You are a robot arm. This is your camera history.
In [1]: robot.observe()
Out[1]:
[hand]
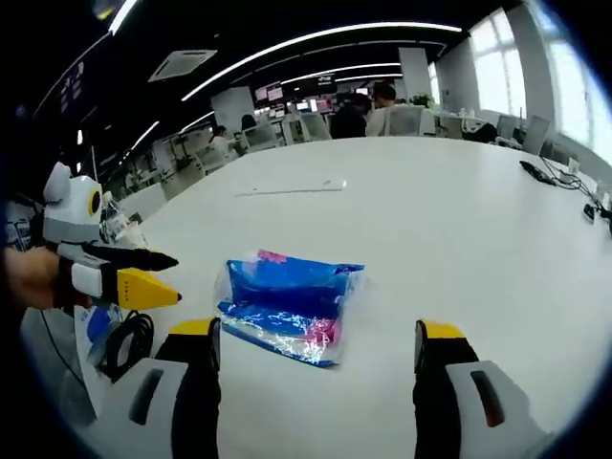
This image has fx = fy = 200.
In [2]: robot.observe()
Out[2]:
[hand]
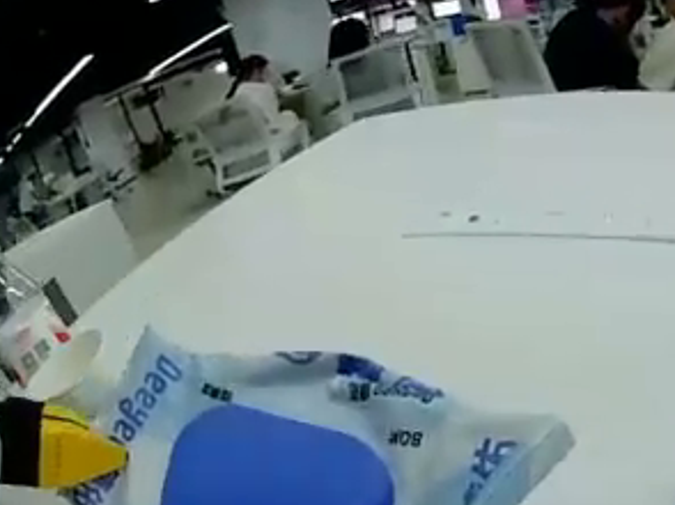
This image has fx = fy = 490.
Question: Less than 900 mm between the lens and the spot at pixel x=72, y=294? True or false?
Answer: false

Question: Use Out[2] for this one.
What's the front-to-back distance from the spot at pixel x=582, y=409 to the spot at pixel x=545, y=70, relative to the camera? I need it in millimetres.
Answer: 1532

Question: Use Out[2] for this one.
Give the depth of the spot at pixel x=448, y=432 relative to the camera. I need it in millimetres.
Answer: 141

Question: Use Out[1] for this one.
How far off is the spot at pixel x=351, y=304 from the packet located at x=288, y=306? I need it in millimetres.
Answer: 58

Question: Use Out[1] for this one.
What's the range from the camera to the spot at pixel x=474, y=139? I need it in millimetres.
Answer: 1483

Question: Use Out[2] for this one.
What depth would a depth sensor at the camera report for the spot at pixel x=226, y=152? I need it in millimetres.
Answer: 2937

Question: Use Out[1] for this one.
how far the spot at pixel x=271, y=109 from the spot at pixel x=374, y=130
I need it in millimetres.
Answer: 2393

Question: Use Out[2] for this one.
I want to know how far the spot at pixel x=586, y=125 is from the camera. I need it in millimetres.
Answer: 602

